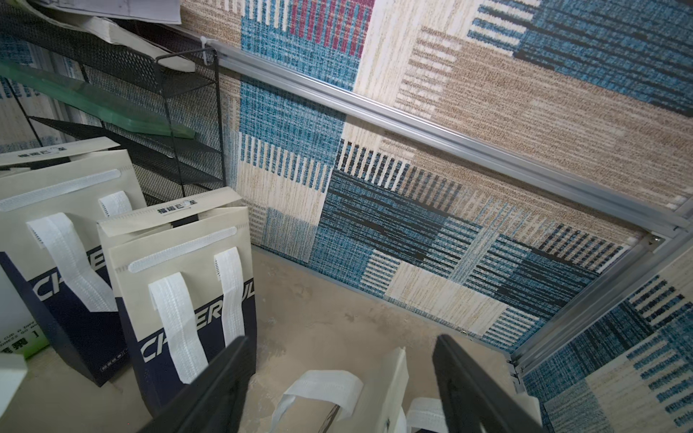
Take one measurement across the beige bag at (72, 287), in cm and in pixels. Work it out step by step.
Physical size ≈ 27.8 cm
Endpoints: (72, 143), (72, 367)
Size in the image = 367 − 143 = 224 px
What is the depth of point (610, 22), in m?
0.31
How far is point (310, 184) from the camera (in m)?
0.54
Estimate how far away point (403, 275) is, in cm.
58.8
